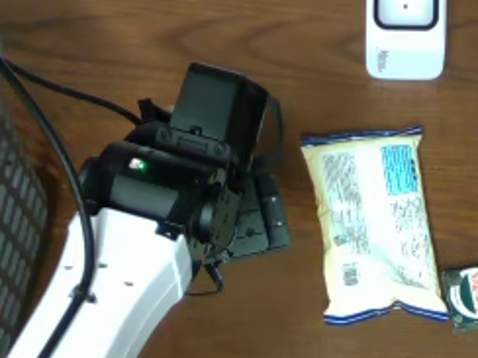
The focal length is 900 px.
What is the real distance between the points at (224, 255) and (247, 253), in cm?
1.9
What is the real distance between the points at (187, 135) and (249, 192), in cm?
13.0
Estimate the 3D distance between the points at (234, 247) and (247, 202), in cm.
3.8
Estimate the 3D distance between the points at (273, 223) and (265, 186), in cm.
3.2
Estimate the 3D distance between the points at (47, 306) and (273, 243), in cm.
27.9
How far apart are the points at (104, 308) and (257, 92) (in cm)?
20.9
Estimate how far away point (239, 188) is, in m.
0.71
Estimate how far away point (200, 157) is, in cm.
58.5
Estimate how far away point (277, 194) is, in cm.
74.2
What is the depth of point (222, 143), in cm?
58.4
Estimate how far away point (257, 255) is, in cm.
71.4
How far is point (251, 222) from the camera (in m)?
0.71
